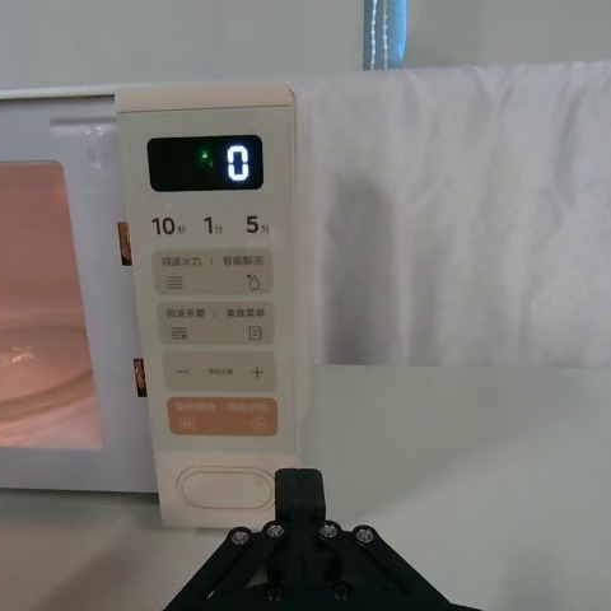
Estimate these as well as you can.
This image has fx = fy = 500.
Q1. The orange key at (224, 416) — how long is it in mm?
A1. Around 59mm, longest side.

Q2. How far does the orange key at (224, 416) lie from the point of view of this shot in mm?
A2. Depth: 269mm.

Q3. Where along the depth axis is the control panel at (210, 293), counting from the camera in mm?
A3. It's roughly 249mm from the lens.

